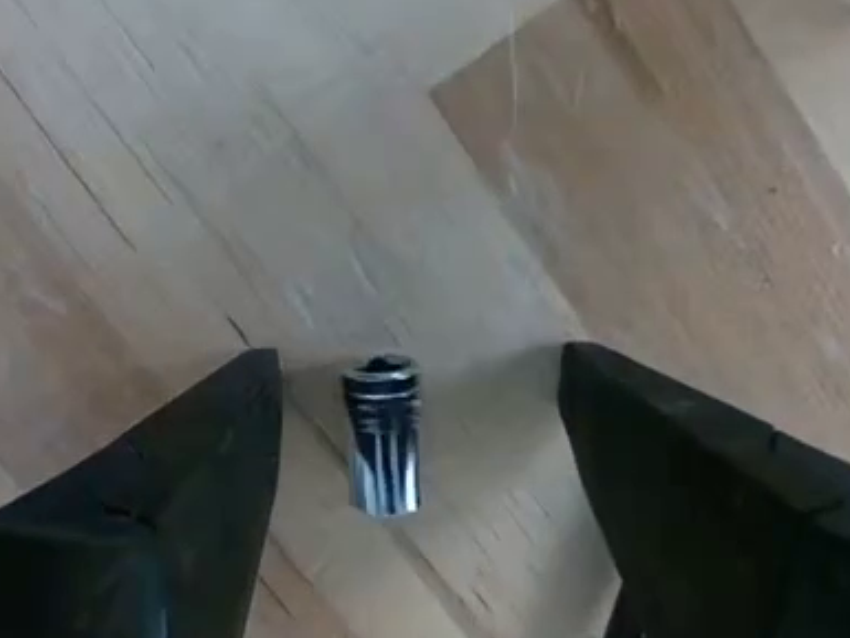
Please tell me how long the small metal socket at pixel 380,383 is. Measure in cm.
2.4 cm

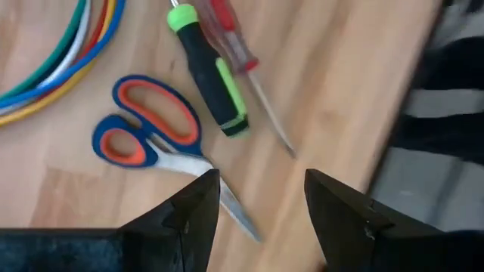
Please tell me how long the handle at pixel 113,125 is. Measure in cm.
5.4 cm

